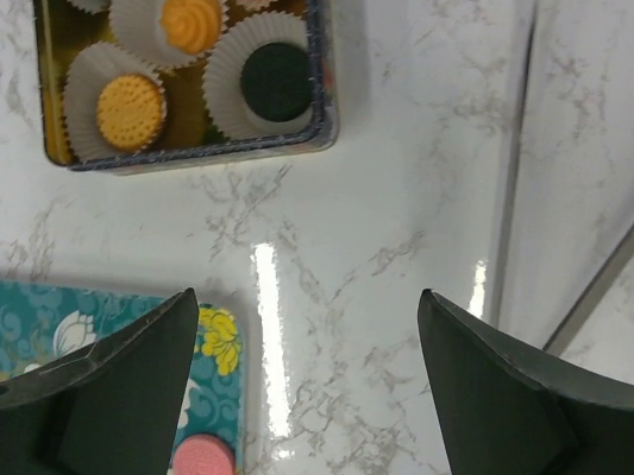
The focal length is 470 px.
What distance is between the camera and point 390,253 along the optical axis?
281mm

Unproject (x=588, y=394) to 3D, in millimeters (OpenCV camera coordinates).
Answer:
(42, 24, 71)

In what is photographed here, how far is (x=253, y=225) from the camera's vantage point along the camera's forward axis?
301 millimetres

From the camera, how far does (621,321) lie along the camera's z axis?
0.831 feet

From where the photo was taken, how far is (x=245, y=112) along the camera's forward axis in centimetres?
28.7

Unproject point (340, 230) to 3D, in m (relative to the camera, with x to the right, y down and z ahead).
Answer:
(0.015, -0.004, 0.288)

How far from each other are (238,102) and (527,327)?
21.6cm

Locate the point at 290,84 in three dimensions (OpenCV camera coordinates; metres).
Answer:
(-0.016, -0.090, 0.275)

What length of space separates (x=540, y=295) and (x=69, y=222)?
319 millimetres

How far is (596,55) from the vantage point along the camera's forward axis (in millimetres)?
250

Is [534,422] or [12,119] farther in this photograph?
[12,119]

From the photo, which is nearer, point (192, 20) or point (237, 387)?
point (192, 20)

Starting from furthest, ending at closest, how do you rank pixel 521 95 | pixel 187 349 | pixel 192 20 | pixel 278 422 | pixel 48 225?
1. pixel 48 225
2. pixel 278 422
3. pixel 192 20
4. pixel 521 95
5. pixel 187 349

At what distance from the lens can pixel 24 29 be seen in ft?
1.108

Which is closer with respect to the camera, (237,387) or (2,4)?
(237,387)

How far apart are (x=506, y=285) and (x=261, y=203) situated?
156mm

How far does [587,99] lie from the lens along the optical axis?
25.2 centimetres

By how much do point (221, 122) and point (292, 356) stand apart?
0.499ft

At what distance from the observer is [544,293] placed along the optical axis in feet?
0.860

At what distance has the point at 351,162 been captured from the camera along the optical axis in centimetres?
28.4

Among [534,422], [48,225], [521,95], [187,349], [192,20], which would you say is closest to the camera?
[534,422]

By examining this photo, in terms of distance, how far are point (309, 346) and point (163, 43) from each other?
0.712ft

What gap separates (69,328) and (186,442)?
12.0 centimetres
